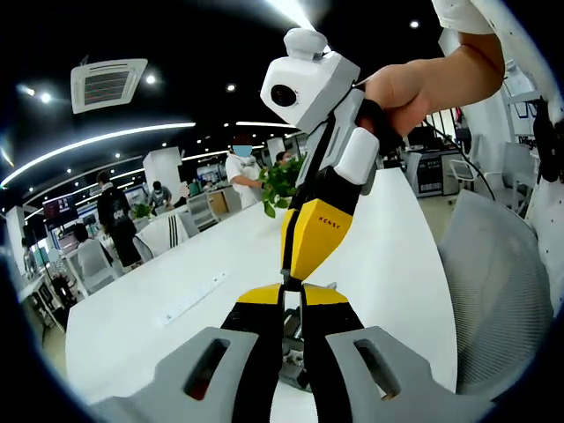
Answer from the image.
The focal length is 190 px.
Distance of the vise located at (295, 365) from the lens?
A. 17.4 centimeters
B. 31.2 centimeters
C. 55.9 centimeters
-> A.
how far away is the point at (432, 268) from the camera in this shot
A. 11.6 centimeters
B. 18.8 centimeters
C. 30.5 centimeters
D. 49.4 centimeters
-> C.
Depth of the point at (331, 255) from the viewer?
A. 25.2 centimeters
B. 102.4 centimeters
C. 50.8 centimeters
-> C.
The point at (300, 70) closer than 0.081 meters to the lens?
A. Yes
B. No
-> B.
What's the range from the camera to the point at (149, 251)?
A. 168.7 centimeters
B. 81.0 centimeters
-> B.
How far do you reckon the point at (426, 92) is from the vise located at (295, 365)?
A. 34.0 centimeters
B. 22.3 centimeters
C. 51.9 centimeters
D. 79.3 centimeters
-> A.
